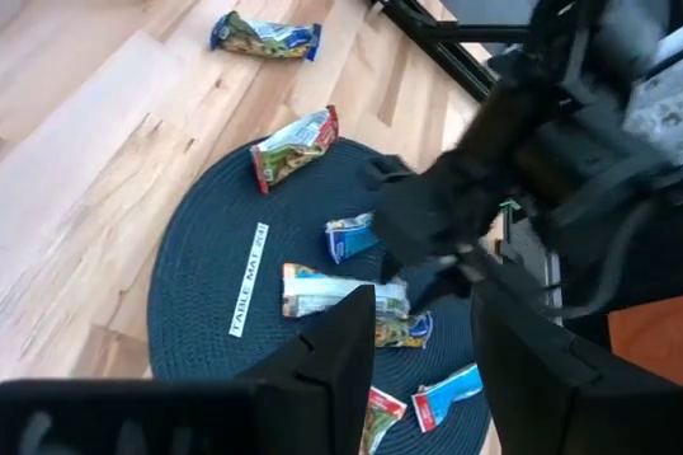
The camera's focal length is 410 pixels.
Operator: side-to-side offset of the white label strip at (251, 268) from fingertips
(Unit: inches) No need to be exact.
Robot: Roughly 5 inches left for the white label strip at (251, 268).
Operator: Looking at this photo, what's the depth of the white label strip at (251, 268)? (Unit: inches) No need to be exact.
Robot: Roughly 13 inches.
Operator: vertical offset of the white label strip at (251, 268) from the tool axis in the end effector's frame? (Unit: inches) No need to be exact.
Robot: The TCP, moving up or down in the gripper's own frame to center on the white label strip at (251, 268), needs to go 3 inches down.
